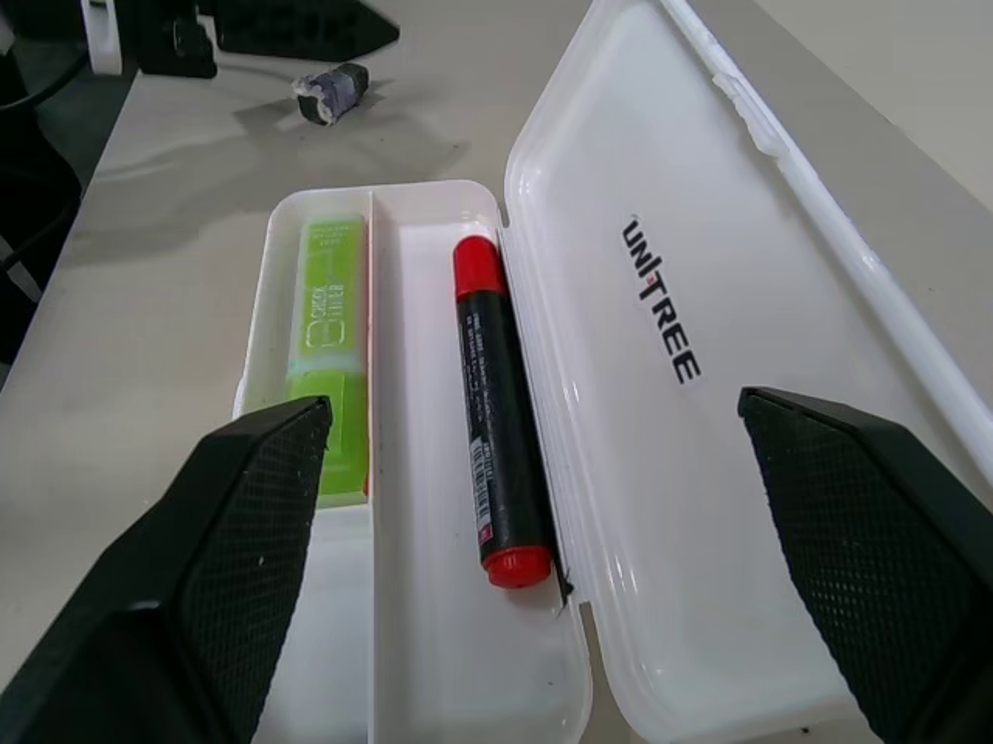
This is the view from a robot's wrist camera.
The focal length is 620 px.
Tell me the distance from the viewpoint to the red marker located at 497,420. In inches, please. ~6.8 inches.
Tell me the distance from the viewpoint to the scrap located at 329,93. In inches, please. ~11.6 inches.
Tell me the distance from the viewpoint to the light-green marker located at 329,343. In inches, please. ~7.6 inches.
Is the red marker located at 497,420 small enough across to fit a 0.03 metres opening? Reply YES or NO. YES.
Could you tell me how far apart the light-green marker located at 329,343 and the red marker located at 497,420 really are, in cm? ~6.0 centimetres.
